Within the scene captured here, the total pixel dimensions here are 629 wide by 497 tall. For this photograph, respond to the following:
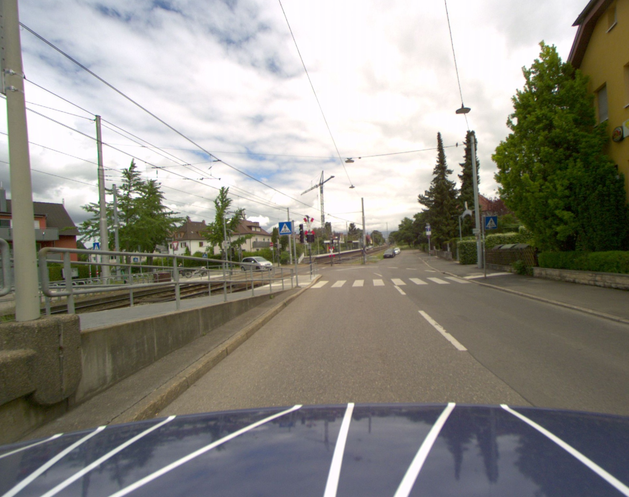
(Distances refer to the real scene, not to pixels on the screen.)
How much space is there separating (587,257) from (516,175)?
12.8 feet

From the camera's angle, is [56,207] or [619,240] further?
[56,207]

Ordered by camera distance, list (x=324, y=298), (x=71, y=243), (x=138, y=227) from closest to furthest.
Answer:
(x=324, y=298), (x=138, y=227), (x=71, y=243)

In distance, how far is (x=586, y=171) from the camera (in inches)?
369

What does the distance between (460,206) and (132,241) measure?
38.6m

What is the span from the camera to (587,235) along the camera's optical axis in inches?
360

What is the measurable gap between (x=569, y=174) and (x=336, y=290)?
994cm

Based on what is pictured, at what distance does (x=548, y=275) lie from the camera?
1091 cm

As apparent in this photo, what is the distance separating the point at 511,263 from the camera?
1416 cm

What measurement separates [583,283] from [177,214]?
42.3 m

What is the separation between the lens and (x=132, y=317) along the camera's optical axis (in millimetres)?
6307

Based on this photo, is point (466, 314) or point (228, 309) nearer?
point (228, 309)

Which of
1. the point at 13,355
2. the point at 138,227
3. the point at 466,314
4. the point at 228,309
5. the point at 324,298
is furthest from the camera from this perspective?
the point at 138,227

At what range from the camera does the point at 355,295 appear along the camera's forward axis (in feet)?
37.1

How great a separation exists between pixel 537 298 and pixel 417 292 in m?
3.97

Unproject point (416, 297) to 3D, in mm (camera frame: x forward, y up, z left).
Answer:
(9893, -1711, -3587)

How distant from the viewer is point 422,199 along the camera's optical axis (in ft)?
217

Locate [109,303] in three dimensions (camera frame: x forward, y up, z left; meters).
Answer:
(3.84, -0.65, 2.36)

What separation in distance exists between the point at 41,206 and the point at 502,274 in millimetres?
50449

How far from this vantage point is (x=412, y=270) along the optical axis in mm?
22990

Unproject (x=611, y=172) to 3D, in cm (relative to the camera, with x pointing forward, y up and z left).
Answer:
(903, 261, -1019)

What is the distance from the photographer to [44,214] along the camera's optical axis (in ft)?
124
